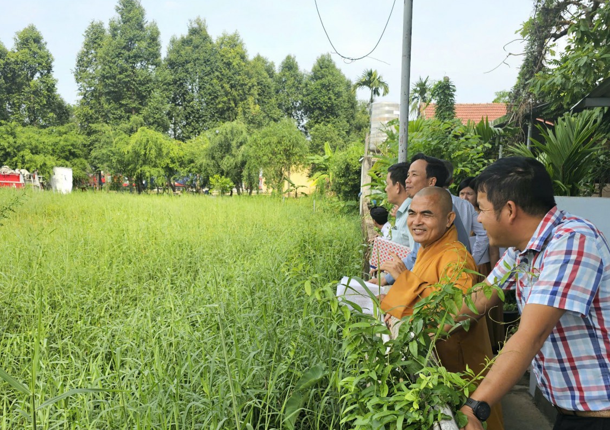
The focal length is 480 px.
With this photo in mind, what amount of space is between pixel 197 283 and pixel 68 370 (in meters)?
1.72

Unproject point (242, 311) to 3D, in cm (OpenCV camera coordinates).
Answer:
(-48, 74, 361)

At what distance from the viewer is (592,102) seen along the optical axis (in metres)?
5.86

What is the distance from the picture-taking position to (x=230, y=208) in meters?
12.7

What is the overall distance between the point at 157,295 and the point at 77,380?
1867 millimetres

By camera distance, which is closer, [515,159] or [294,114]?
[515,159]

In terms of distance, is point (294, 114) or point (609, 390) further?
point (294, 114)

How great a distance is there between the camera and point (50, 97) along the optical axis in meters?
35.3

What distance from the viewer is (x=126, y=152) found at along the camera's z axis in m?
25.1

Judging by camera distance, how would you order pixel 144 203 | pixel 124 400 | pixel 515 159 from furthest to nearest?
pixel 144 203
pixel 124 400
pixel 515 159

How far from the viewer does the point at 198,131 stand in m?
35.9

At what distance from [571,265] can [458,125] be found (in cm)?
553

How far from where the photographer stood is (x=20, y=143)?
2620 centimetres

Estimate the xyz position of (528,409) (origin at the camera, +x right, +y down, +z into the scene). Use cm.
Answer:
(174, 152, 378)

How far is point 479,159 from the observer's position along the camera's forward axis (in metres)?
6.68

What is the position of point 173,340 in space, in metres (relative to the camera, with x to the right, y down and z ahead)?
(-0.83, 0.79, 2.96)

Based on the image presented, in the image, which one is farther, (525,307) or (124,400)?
(124,400)

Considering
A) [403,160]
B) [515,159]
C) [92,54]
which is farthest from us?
[92,54]

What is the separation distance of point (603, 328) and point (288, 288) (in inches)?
109

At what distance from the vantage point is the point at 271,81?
39539mm

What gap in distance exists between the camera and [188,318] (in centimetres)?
359

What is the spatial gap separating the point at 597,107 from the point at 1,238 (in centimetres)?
785

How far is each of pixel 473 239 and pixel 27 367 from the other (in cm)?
339
